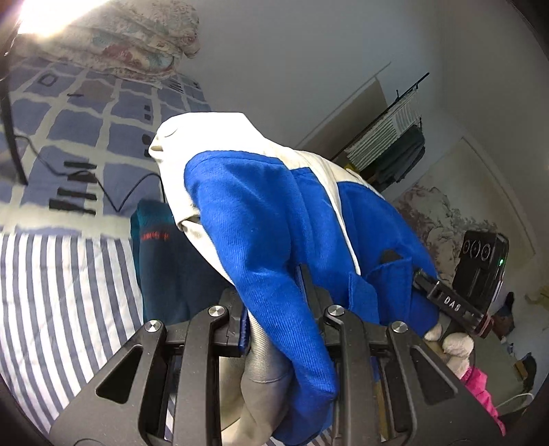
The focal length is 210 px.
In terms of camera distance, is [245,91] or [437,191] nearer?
[245,91]

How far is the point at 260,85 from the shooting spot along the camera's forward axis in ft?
4.25

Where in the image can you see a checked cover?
(103,113)

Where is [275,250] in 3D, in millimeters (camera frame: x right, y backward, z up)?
(0, -91, -14)

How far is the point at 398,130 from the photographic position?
69.47 inches

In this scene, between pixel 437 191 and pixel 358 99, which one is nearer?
pixel 358 99

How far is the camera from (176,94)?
669 mm

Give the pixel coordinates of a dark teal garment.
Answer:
(165, 261)

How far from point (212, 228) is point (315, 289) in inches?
2.11

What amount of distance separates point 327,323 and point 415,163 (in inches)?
107.03

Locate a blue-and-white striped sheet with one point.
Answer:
(62, 281)

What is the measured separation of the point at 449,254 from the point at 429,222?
0.64m

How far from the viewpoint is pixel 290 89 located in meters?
1.43

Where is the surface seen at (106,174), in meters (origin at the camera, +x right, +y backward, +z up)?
(-0.284, -0.267, 0.073)

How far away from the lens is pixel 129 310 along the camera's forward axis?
18.3cm

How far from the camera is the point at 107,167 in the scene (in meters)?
0.28

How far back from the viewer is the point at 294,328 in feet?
0.22

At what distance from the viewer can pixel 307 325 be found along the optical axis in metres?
0.07

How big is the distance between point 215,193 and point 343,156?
199.9cm

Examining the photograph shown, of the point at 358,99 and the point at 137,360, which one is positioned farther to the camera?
the point at 358,99
